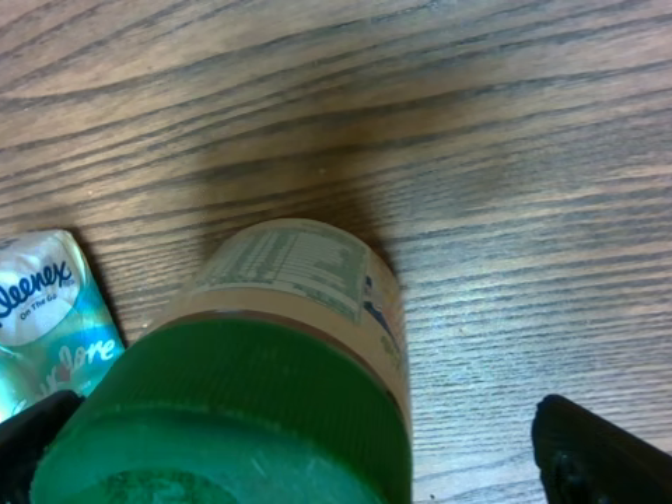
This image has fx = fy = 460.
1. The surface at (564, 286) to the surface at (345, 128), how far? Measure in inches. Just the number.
3.2
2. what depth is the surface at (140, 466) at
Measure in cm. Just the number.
6.5
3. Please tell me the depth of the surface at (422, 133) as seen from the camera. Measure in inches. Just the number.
5.0
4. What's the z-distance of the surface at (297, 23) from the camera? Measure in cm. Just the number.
11.9
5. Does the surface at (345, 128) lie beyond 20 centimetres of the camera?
no
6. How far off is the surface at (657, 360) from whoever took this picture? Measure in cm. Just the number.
14.5
